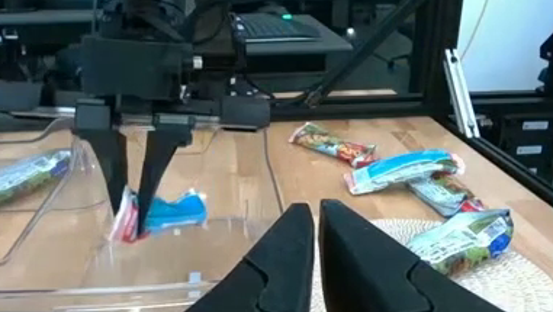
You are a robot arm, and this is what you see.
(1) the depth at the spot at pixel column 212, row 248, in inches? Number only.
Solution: 16.8
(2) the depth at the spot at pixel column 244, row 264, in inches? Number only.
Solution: 2.9
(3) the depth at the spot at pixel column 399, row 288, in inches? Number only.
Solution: 2.6
